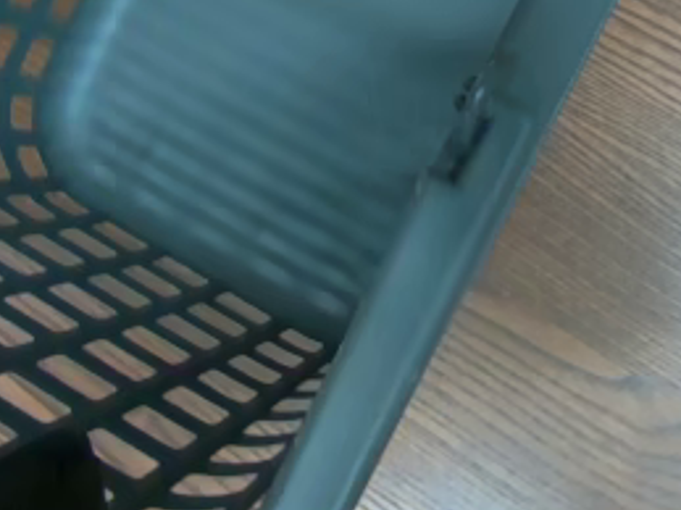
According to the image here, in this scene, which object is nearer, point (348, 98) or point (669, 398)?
point (669, 398)

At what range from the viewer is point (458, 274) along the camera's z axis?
0.491 ft

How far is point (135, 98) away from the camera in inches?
19.45

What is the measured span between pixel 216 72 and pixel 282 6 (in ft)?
0.164

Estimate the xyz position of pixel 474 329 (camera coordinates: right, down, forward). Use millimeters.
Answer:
(69, 39, 441)

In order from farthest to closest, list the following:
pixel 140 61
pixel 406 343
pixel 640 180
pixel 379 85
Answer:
pixel 140 61
pixel 379 85
pixel 640 180
pixel 406 343

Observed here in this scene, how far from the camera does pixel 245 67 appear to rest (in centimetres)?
47.1

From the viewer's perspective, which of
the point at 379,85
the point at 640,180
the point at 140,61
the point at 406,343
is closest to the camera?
the point at 406,343

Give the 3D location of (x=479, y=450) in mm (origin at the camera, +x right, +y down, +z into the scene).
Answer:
(72, 100, 444)

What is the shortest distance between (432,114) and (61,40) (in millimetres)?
200

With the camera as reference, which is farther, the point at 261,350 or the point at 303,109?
the point at 303,109

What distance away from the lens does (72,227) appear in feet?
1.504

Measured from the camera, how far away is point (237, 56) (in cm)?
47.2

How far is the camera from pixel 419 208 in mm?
151

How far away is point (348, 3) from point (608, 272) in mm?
194

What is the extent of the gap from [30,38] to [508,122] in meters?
0.376

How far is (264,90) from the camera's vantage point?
1.537 feet

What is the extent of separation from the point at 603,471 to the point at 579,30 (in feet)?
1.074

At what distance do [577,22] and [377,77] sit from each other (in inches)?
12.04

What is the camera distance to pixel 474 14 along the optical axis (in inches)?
16.79

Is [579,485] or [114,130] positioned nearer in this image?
[579,485]

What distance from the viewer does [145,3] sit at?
0.489 metres

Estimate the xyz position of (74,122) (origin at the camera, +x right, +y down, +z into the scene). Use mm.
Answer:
(-140, -74, 504)
